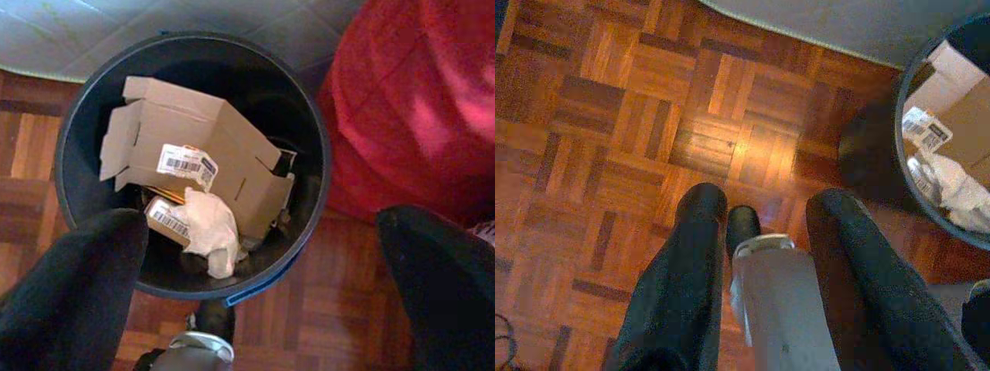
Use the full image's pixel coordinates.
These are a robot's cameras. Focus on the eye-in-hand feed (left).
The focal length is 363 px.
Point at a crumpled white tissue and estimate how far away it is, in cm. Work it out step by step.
Location: (210, 229)
Edges: (189, 237), (235, 224)
Size in pixels = √((235 - 189)² + (237 - 224)²) = 48 px
Real size ≈ 6.1 cm
Depth = focal length × real size / size in pixels = 363 × 6.1 / 48 = 46.1 cm
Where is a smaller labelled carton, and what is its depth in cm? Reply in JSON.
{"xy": [164, 219], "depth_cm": 45.0}
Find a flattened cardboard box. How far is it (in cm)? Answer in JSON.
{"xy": [194, 137], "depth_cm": 49.2}
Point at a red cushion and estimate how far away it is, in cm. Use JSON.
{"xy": [436, 84], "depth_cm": 26.7}
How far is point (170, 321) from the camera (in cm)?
63.6
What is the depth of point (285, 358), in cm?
64.3
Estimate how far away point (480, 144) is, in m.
0.303
